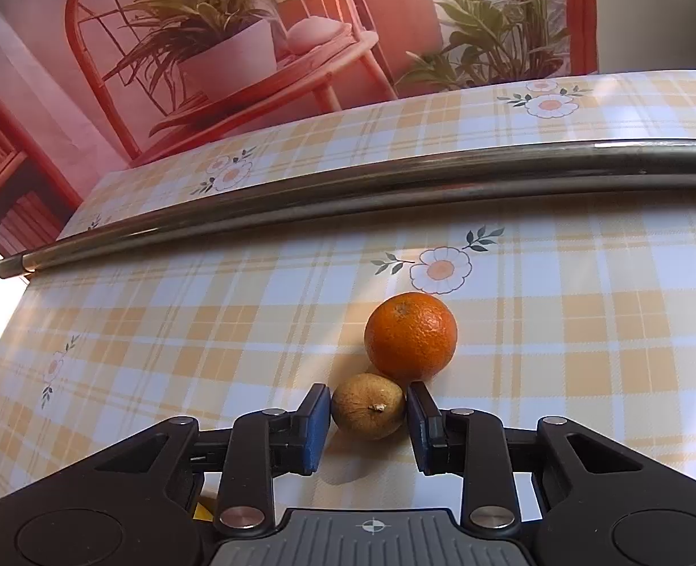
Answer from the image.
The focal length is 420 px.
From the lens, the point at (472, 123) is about 299 millimetres away.
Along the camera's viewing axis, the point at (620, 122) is 243 millimetres out.
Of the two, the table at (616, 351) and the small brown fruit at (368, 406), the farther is the table.
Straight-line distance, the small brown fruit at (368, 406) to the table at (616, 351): 113 millimetres.
